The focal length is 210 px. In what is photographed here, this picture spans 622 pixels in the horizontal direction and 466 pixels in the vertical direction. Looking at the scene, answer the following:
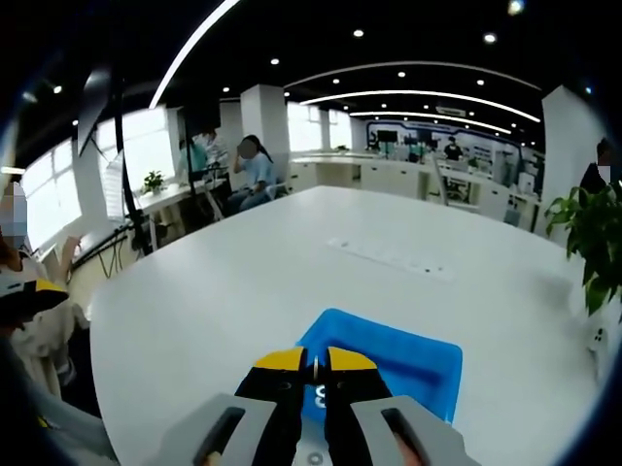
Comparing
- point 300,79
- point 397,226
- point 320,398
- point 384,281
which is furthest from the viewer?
point 300,79

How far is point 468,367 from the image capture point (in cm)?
17.5

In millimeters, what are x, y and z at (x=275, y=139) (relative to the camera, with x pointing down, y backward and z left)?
(-2222, -3714, 790)

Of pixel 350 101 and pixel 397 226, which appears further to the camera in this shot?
pixel 350 101

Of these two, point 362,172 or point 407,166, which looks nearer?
point 407,166

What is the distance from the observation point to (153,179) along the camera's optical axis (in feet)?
6.729

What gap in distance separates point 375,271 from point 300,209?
450 millimetres

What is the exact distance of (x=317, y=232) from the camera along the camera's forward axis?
0.557 meters

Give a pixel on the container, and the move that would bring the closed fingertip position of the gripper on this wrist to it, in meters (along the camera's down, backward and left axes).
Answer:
(409, 358), offset (0.067, -0.068, -0.106)

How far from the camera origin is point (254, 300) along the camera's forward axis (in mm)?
328

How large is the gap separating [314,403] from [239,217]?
672 mm

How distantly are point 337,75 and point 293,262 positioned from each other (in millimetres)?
4472

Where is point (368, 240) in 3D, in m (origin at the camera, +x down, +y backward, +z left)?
(-0.019, -0.500, -0.136)

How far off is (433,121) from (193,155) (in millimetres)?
5995

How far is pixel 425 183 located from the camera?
2543mm

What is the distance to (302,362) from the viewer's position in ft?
0.275

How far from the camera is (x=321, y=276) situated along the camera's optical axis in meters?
0.383

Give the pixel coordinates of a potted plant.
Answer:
[593, 243]

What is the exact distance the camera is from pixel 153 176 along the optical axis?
2055 mm
